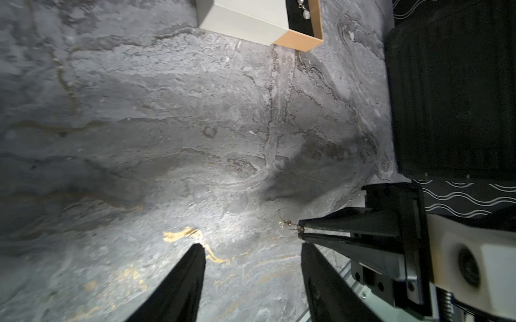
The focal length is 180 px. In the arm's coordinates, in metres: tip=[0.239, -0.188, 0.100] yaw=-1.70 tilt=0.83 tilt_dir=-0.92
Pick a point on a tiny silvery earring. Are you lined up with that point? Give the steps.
Tiny silvery earring: at (307, 14)
Going straight down, the gripper lands at: (194, 217)
Gap right in the image ≈ 0.138 m
Gap up in the image ≈ 0.236 m
Image right, in the arm's axes = (cos(yaw), sin(yaw)) = (cos(-1.70), sin(-1.70)) = (-0.129, -0.992)
Image up, in the arm's axes = (-sin(yaw), cos(yaw)) = (0.992, -0.129)
Move = gap right × image right + gap up × image up = 0.138 × (-0.129, -0.992) + 0.236 × (0.992, -0.129) = (0.216, -0.167) m
Goal = tip + move = (0.239, -0.188) + (0.216, -0.167) = (0.455, -0.355) m
Distance to move = √(0.216² + (-0.167)²) = 0.273 m
Lined up (within 0.02 m)? 0.273 ≥ 0.02, so no
